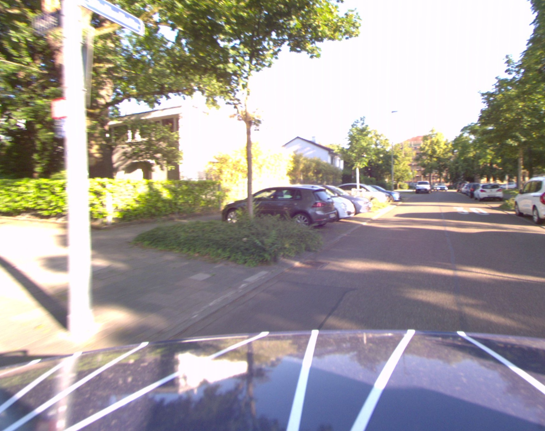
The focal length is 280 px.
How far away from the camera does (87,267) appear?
21.0ft

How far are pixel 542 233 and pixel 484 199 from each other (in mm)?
18568

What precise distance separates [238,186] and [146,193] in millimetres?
5108

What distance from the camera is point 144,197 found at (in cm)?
1103

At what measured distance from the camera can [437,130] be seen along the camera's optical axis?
68.9 metres

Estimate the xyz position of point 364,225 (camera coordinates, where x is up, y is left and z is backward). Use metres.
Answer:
(-0.40, -3.67, -10.77)

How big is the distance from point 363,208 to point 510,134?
385 inches

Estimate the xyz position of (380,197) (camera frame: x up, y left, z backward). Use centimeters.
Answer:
(120, -729, -1806)

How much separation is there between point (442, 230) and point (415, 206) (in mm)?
10536

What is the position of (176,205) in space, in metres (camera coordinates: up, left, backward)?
(0.44, 3.61, -11.85)

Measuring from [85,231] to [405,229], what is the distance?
34.4ft

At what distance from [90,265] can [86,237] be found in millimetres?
3380

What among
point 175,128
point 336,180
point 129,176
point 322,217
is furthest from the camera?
point 336,180

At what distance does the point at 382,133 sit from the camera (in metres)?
51.7

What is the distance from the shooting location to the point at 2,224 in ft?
41.4

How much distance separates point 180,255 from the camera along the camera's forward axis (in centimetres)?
677

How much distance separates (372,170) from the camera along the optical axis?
5283 cm

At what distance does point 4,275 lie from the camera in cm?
612

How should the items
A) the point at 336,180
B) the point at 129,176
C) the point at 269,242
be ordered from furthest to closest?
the point at 336,180 > the point at 129,176 > the point at 269,242

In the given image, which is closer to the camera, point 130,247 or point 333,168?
point 130,247

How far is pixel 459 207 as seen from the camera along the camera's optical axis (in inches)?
652

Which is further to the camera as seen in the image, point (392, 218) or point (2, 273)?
point (392, 218)

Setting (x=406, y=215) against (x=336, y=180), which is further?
(x=336, y=180)
